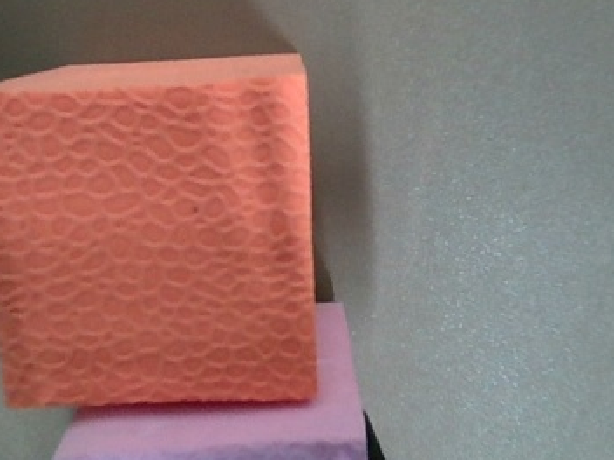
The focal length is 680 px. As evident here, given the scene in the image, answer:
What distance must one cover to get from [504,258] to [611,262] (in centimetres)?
2.8

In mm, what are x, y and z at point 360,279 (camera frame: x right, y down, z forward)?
(14, 13, 184)

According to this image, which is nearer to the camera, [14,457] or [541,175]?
[541,175]

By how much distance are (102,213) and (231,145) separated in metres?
0.025

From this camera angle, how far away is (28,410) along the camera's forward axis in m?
0.193

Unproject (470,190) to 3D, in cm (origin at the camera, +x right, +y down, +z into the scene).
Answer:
(4.2, -1.0, 17.8)

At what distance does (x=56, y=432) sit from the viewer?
0.638ft

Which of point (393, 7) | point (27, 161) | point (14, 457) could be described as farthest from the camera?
point (14, 457)

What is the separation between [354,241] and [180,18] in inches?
2.87

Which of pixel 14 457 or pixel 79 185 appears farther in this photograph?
pixel 14 457

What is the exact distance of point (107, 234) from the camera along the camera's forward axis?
115 mm

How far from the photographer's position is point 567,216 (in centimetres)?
18.0

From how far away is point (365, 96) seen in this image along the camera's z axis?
0.170 meters

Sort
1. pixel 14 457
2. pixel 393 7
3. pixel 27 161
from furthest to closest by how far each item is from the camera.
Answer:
pixel 14 457 > pixel 393 7 > pixel 27 161

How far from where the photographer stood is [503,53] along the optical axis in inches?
6.60

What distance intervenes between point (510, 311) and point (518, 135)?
48 mm

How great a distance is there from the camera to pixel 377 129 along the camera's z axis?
0.173m

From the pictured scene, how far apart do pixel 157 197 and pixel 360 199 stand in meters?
0.075

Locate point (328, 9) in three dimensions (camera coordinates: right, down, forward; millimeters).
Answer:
(5, -54, 164)

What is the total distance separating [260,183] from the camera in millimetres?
113

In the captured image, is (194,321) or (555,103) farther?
(555,103)

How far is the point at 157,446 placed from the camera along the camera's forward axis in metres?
0.122

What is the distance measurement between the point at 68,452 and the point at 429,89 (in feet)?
0.381
